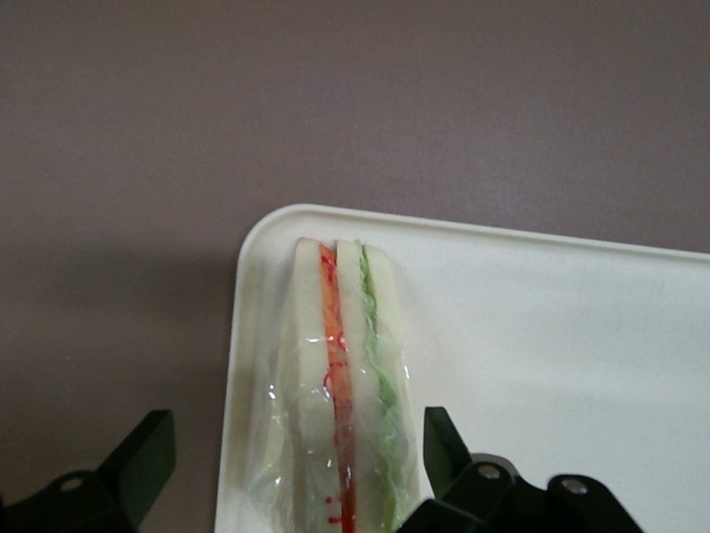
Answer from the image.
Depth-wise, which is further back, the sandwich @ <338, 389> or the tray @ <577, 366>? The tray
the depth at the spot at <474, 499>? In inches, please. Approximately 3.8 inches
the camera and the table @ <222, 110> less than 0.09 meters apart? No
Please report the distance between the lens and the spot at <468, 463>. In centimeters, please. Approximately 11.5 centimeters
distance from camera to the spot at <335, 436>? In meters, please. Approximately 0.171 meters
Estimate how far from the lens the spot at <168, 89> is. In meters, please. Approximately 0.226 meters
